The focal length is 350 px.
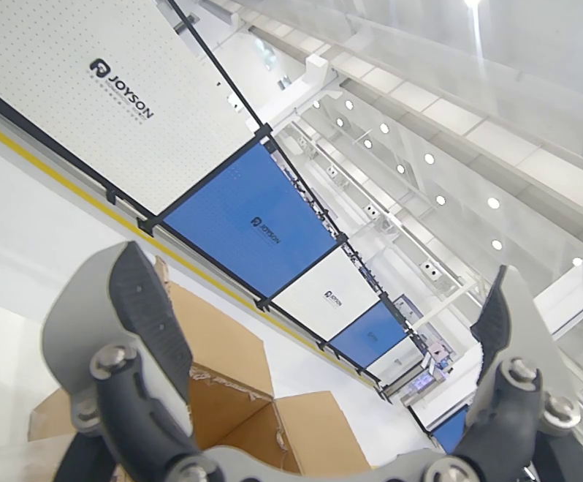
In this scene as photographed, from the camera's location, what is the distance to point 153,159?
2.443 metres

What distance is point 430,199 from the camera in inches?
395.70

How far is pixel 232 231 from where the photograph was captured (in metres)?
3.080

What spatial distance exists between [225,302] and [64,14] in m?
2.179

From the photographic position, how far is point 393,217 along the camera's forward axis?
960.4 cm

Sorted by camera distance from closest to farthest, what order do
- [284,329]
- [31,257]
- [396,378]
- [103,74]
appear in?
1. [31,257]
2. [103,74]
3. [284,329]
4. [396,378]

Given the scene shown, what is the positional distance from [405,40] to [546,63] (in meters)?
3.575

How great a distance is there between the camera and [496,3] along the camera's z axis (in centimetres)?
717.4

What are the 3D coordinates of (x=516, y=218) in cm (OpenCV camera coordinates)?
(579.4, -59.8, 852.4)

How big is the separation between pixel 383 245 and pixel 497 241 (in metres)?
3.223

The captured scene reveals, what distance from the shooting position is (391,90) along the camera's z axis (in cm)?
984.6

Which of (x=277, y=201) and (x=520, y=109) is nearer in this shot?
(x=277, y=201)

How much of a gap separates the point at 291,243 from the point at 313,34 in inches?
371.54

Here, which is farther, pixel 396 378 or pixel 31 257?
pixel 396 378

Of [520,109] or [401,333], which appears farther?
[520,109]

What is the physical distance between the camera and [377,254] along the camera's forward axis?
9.471 m

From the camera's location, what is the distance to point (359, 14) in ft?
31.479

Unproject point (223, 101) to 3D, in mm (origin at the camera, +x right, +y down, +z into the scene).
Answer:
(-457, -937, 2394)

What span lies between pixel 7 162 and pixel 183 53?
3.645ft

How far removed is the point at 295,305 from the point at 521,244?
773.7 centimetres

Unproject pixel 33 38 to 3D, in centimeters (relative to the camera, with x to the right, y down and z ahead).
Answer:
(-131.5, -102.9, 182.5)

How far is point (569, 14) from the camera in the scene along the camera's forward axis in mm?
6284

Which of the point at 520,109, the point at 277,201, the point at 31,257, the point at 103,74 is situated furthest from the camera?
the point at 520,109
